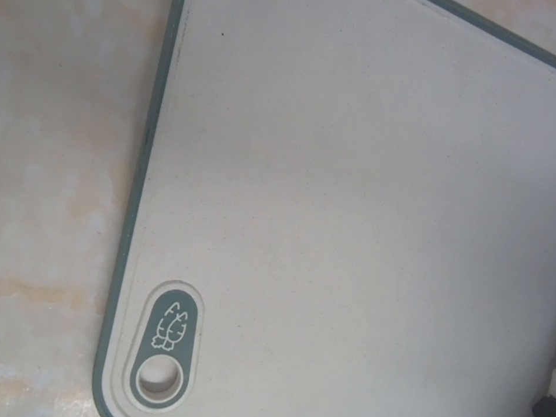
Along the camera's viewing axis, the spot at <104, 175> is 19 centimetres out.
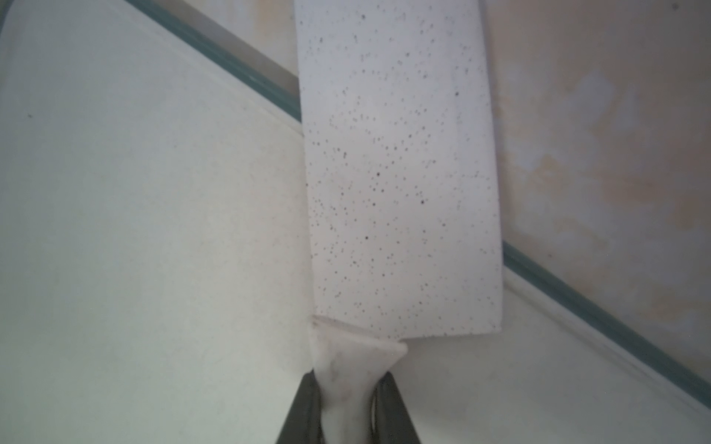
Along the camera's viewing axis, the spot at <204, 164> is 10 centimetres out.
